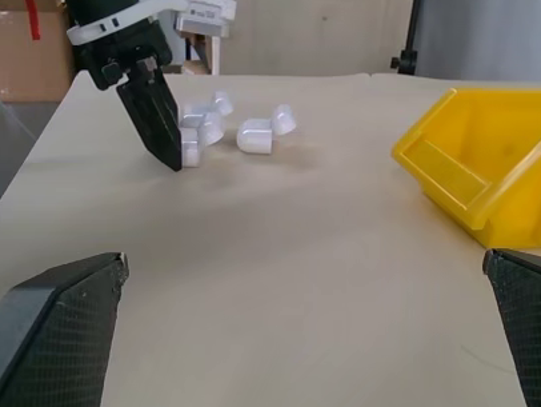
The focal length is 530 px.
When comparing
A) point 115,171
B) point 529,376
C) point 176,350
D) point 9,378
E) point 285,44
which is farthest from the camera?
point 285,44

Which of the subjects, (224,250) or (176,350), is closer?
(176,350)

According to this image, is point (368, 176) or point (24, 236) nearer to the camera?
point (24, 236)

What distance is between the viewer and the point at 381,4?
1.00 metres

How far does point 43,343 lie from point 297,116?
50.5cm

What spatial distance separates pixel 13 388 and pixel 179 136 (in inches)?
13.77

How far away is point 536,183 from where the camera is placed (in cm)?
29.5

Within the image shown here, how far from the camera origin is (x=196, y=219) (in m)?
0.34

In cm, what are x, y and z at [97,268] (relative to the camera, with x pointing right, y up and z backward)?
(-3.0, -1.1, -9.1)

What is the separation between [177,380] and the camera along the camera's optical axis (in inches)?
8.27

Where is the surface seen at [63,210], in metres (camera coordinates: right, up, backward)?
(-0.135, -0.005, -0.344)

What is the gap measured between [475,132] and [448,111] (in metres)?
0.03

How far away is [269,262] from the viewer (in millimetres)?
298

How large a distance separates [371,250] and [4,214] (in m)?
0.23

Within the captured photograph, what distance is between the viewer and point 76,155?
430 mm

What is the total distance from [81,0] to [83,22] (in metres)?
0.01

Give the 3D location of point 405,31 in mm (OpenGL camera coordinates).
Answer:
(260, 329, -1019)

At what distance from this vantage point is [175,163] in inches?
16.02

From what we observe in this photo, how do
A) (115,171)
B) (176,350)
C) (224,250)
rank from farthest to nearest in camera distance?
(115,171) → (224,250) → (176,350)

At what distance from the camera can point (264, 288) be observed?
0.897ft

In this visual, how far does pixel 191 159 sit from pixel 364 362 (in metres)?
0.24

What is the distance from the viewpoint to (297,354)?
22.8cm

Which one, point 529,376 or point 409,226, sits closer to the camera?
point 529,376
